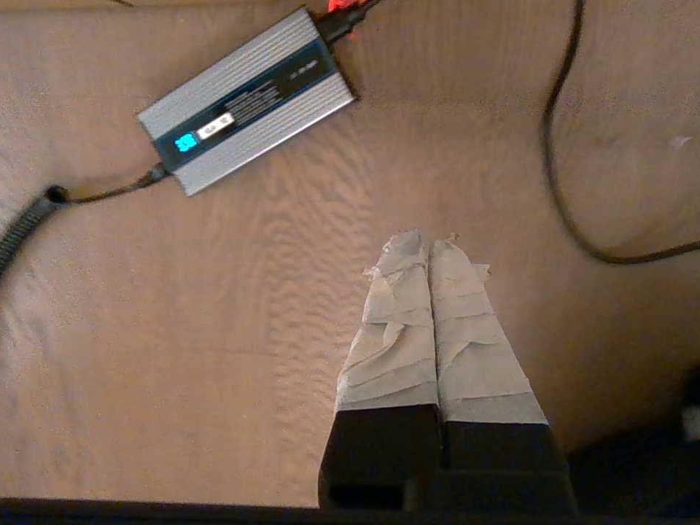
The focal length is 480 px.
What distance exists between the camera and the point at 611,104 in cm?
51.8

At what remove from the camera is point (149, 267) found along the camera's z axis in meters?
0.652

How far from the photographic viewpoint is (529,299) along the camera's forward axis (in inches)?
23.29

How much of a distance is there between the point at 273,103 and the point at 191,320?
323 millimetres

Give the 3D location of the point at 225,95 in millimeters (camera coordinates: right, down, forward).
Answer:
(-133, -179, 520)

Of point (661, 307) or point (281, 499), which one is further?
point (281, 499)

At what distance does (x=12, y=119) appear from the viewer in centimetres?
61.6

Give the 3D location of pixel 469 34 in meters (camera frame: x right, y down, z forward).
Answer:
(0.132, -0.251, 0.518)

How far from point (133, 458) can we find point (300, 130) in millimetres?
589

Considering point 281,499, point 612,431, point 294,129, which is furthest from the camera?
point 281,499

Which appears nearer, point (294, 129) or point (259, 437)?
point (294, 129)

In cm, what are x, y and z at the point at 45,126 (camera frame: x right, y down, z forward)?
(-37.8, -16.9, 61.3)

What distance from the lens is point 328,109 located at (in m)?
0.510

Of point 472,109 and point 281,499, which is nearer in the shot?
point 472,109

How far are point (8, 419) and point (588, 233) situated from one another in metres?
0.896

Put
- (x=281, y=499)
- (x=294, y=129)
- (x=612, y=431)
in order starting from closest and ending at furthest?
1. (x=294, y=129)
2. (x=612, y=431)
3. (x=281, y=499)

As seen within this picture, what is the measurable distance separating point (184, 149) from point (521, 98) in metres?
0.382

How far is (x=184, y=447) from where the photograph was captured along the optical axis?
0.741 m

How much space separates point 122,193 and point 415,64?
0.385 m

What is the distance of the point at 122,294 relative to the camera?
2.202 feet

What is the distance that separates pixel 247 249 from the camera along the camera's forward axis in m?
0.625

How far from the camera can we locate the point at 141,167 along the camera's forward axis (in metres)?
0.611

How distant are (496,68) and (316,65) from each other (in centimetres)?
19.9
